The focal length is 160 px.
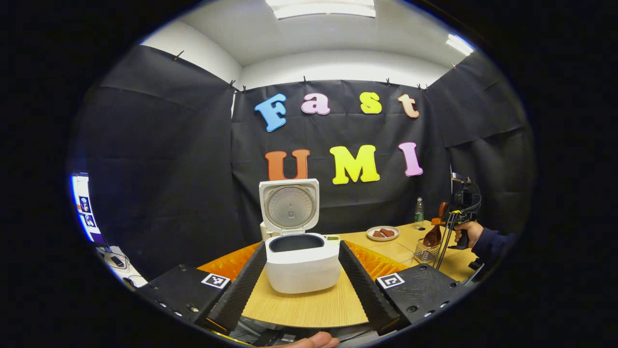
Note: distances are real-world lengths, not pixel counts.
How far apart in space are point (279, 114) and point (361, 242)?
3.680 feet

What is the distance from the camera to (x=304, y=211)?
0.593m

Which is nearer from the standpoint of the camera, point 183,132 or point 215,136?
point 183,132

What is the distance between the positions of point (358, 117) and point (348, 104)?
0.149 metres

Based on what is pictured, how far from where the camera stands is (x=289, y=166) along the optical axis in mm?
1053

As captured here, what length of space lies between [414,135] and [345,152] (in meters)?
0.618

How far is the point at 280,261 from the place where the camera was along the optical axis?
0.311 m

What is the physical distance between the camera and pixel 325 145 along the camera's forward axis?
3.500ft

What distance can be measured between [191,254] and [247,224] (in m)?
0.503

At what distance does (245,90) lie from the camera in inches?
41.91

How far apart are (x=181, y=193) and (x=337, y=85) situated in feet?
4.641

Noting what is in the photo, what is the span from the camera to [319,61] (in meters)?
1.224

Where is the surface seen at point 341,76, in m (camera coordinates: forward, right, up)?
(1.100, 0.293, 1.034)

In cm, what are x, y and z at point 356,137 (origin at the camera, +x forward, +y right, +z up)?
(105.8, 34.6, 32.6)

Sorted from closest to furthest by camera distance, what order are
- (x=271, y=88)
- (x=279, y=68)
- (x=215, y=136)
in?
1. (x=215, y=136)
2. (x=271, y=88)
3. (x=279, y=68)

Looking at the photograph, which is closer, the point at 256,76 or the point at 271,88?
the point at 271,88

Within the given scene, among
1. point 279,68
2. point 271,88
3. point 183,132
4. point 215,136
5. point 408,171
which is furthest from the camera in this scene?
point 279,68

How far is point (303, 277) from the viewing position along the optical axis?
12.12 inches

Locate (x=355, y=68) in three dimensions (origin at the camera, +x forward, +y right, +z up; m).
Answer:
(1.113, 0.451, 1.201)

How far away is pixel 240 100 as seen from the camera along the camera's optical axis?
105.8 cm

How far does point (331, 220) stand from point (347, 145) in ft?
1.999

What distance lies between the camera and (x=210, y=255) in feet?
2.270

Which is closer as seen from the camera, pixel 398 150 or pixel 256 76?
pixel 398 150
